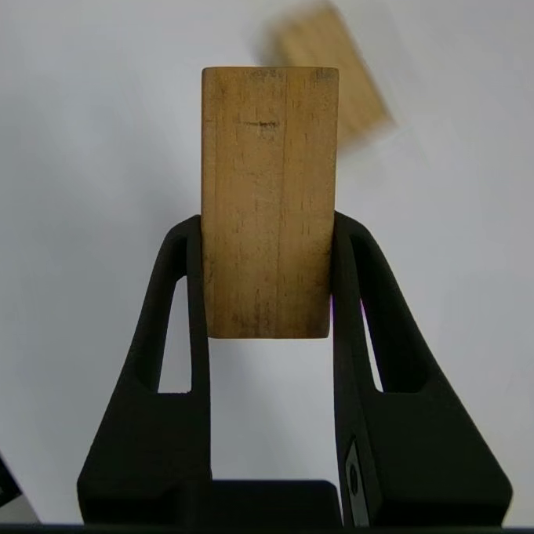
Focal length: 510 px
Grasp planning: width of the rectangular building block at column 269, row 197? 3 centimeters
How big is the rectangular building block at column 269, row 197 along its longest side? 6 centimeters
